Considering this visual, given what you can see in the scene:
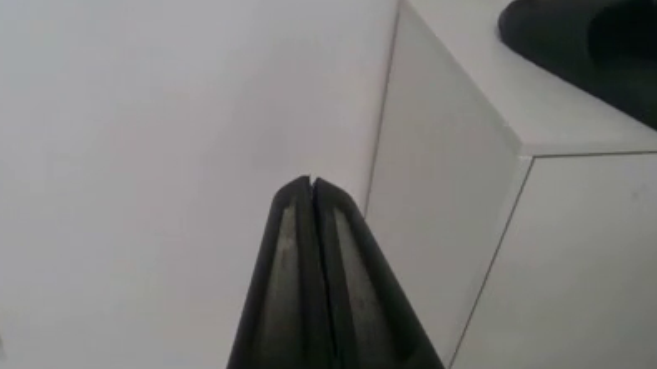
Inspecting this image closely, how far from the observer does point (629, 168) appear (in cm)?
34.3

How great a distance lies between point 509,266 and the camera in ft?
1.232

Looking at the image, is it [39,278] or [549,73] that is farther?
[39,278]

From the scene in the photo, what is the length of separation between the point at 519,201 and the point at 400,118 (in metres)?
0.198

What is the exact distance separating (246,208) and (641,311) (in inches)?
15.17

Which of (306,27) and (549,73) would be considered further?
(306,27)

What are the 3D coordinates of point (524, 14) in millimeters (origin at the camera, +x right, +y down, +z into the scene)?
(134, -118, 401)

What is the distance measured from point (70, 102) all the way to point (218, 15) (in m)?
0.165

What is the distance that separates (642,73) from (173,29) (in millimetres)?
365

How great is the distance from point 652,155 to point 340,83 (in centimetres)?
29.0

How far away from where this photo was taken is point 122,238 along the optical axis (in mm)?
608

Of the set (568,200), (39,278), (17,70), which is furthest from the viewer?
(39,278)

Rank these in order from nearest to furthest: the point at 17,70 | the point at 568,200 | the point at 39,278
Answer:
1. the point at 568,200
2. the point at 17,70
3. the point at 39,278

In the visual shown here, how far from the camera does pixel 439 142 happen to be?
1.397 feet

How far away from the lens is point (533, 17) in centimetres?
39.3

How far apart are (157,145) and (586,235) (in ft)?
1.294

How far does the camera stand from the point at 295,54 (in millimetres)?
527

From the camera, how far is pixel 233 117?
55.0 centimetres

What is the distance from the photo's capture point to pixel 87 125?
20.59 inches

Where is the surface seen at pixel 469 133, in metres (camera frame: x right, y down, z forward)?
(0.092, -0.033, 0.375)

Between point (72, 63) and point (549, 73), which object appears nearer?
point (549, 73)

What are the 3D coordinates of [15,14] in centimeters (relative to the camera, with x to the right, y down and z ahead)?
(-27.2, -14.9, 45.3)

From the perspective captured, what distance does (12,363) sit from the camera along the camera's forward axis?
2.276 ft
